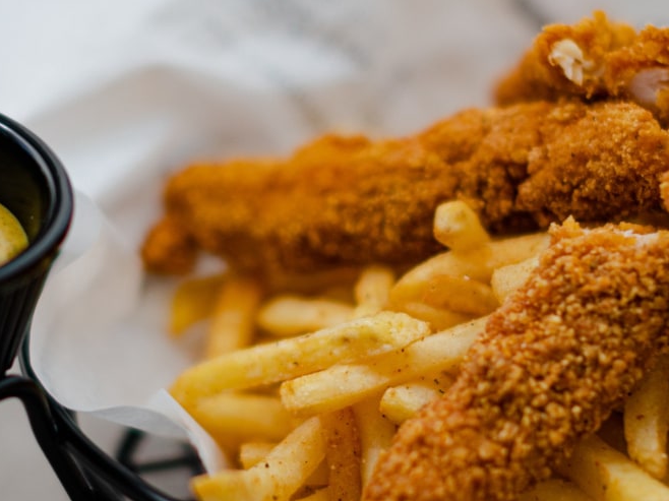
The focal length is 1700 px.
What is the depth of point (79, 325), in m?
0.361
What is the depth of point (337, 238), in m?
0.358
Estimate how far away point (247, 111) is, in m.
0.409
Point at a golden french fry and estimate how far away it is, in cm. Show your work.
Pixel: (296, 356)
Edges: (172, 389), (425, 323)
Apparent size = sqrt((425 - 172)**2 + (389 - 323)**2) = 261 px
Physical size ~ 4.8 cm
Depth = focal length * physical size / apparent size = 1700 * 4.8 / 261 = 31.3 cm
